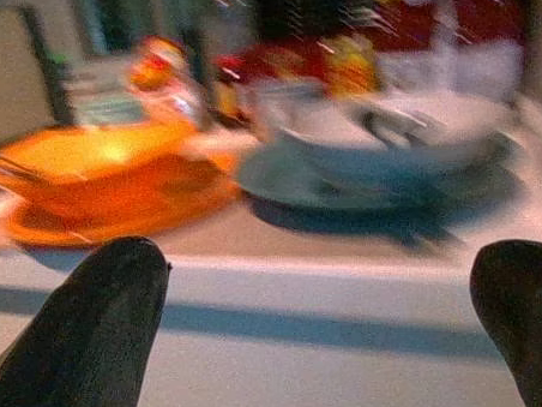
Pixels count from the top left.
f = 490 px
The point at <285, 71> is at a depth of 61cm.
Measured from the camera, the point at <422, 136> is 39cm away.
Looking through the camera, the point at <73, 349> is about 6cm away.
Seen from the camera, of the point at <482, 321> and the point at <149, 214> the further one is the point at <149, 214>.
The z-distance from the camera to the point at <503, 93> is 52cm.
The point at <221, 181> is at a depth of 43cm.
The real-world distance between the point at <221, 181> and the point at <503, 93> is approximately 32cm.
